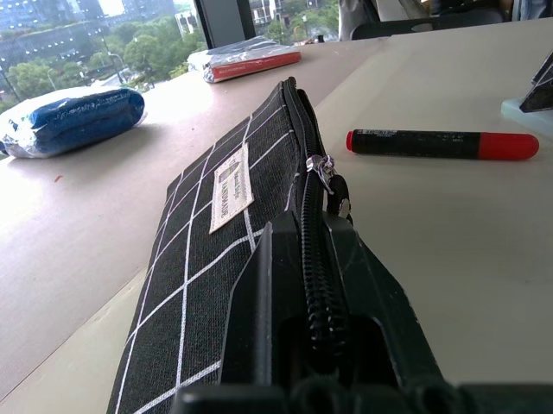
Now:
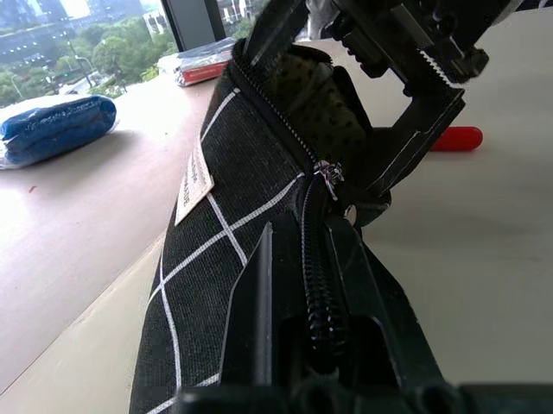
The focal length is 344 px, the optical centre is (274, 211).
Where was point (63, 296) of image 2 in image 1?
[80, 290]
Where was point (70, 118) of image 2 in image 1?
[99, 109]
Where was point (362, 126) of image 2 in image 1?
moved
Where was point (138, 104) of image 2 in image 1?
[166, 99]
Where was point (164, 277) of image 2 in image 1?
[189, 278]
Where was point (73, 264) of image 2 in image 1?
[92, 258]
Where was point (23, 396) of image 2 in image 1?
[32, 395]
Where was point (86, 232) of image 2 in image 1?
[108, 225]
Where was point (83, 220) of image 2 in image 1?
[105, 213]
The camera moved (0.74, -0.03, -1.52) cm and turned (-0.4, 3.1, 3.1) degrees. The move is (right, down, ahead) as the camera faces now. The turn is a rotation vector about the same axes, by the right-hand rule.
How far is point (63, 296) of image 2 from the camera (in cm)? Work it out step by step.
Same point in image 1: (80, 290)
Lens distortion: small
With the camera's turn undone = (80, 290) rotated by (0.4, -3.1, -3.1) degrees = (60, 301)
Shift in y = 301 - 296 = 5 px, too small to triangulate
Depth ≈ 22.4 cm
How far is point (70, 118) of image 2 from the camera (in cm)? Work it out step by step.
Same point in image 1: (99, 109)
Lens distortion: small
With the camera's turn undone = (99, 109) rotated by (0.4, -3.1, -3.1) degrees = (69, 114)
Shift in y = 114 - 118 = -4 px, too small to triangulate
Depth ≈ 43.8 cm
